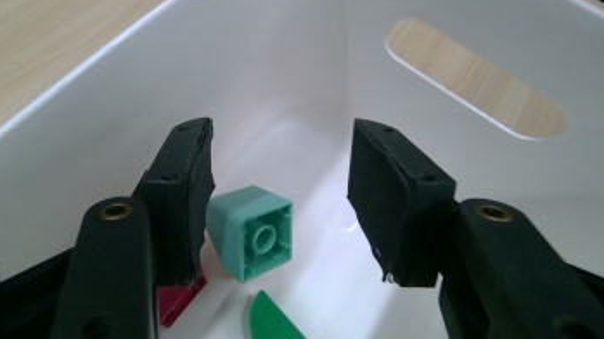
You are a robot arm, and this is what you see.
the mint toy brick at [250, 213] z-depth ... 168 millimeters
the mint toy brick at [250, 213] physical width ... 38 millimeters
